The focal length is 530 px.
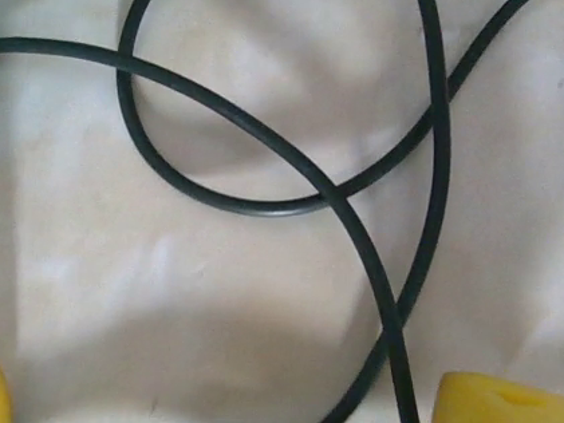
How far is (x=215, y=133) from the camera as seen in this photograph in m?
0.11

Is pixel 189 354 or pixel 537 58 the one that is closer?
pixel 189 354

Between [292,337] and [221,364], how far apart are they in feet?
0.05

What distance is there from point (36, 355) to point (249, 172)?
56 mm

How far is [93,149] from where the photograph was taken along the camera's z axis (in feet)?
0.35

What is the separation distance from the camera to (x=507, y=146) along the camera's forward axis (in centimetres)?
11.7

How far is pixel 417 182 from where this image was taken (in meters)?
0.11

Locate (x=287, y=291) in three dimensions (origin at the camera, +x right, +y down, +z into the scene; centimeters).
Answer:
(0.1, 1.6, 10.5)

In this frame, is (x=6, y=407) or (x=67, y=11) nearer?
(x=6, y=407)

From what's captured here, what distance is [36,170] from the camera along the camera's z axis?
0.10 metres

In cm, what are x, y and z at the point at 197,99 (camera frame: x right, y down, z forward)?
(-1.8, -2.4, 11.0)

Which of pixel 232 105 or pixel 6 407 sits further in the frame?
pixel 232 105

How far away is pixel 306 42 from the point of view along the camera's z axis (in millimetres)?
117

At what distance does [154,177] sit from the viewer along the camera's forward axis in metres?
0.11

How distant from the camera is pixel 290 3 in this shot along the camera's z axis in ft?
0.39

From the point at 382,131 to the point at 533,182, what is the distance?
0.03m

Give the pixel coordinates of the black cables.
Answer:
(331, 197)
